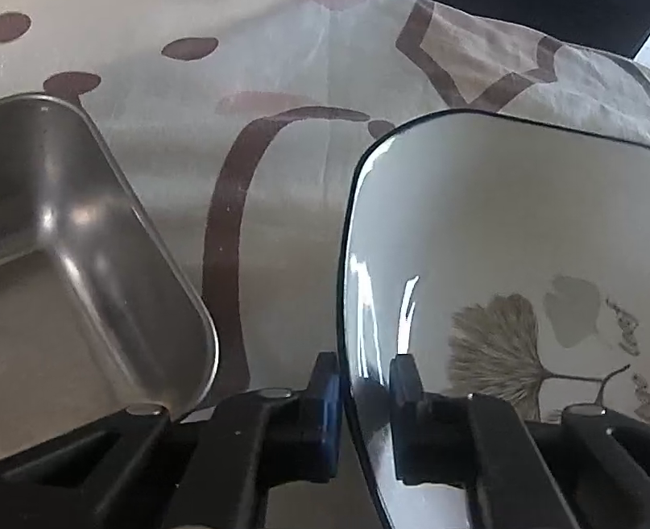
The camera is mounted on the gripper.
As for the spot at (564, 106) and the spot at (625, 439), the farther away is the spot at (564, 106).
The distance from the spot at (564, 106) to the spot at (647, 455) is 258 mm.
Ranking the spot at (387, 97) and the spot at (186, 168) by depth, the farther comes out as the spot at (387, 97).
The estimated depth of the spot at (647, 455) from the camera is 85 mm.
